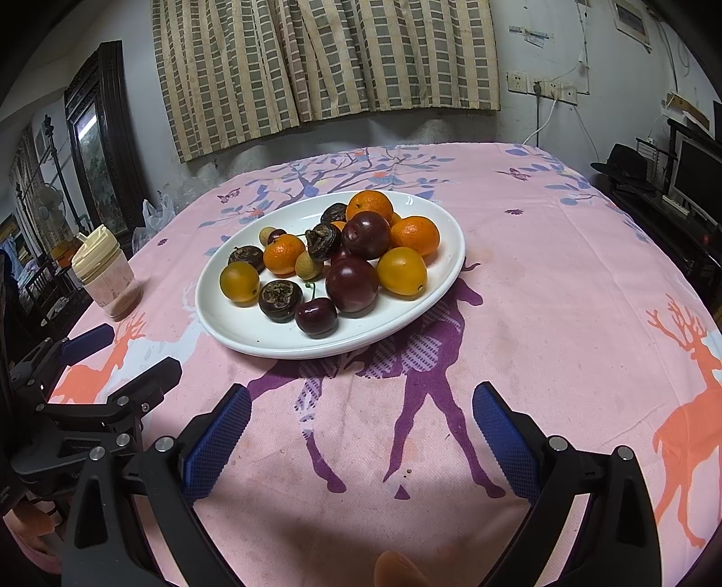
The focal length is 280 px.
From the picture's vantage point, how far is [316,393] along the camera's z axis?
17.3 cm

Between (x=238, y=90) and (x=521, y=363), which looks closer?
(x=521, y=363)

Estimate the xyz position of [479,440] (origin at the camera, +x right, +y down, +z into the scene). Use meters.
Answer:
(0.066, 0.075, 0.134)

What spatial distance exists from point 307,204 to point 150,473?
1.139 feet

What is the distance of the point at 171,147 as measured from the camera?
1032 millimetres

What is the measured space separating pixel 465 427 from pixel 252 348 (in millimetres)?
138

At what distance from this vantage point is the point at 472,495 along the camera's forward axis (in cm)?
11.1

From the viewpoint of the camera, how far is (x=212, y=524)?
10.9 centimetres

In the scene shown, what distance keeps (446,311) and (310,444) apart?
0.451ft

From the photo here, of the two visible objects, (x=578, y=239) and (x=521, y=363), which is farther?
(x=578, y=239)

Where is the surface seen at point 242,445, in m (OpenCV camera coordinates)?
(-0.077, 0.088, 0.151)

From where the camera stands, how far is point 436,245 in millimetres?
228

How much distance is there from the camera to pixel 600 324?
0.539ft

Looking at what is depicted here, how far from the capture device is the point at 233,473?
0.446 feet

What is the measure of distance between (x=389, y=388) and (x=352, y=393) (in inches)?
0.94

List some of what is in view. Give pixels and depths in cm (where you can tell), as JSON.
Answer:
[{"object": "cherry", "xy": [316, 317], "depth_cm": 19.2}, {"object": "cream cap", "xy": [95, 247]}, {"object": "white oval plate", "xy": [235, 332]}]

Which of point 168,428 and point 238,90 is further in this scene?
point 238,90

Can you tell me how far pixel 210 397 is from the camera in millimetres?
181
